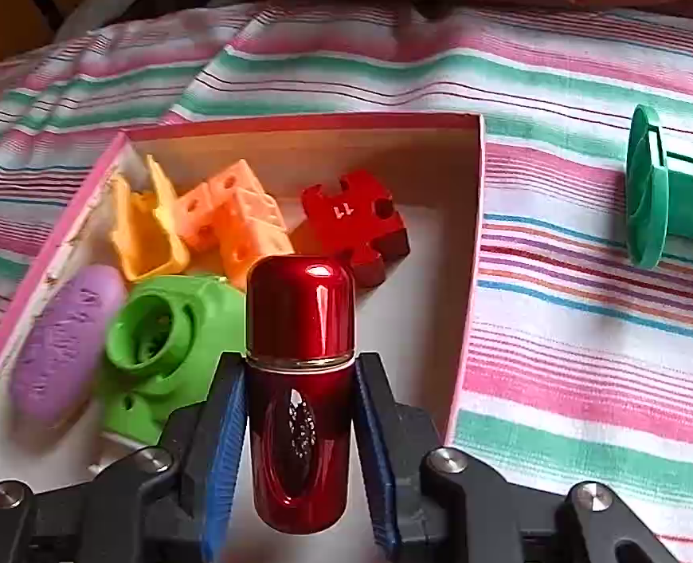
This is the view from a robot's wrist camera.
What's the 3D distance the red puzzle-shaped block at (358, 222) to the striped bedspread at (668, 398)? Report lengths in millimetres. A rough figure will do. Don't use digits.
one hundred thirty-two millimetres
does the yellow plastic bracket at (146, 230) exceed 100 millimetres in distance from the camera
yep
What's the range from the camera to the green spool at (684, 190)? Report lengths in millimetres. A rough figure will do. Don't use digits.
one hundred forty-six millimetres
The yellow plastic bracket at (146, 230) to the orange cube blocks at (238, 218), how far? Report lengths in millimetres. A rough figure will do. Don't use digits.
forty-eight millimetres
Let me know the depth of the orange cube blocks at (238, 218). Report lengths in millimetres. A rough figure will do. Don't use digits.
one hundred eighty-six millimetres
